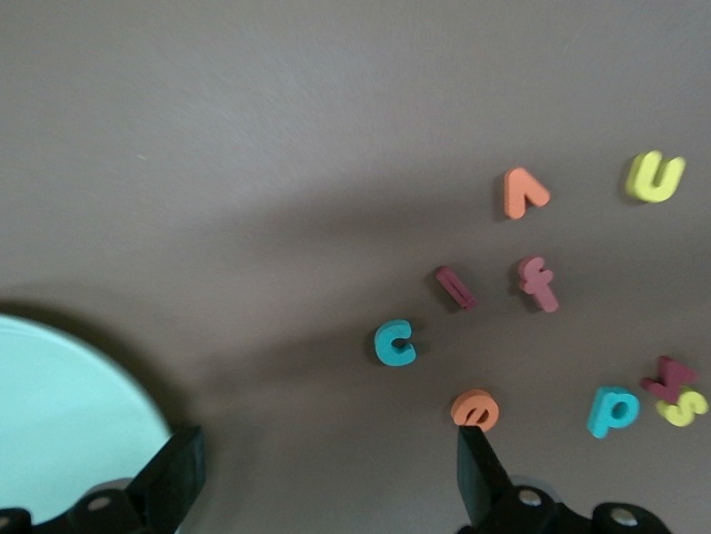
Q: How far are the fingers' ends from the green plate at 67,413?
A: Approximately 16.1 cm
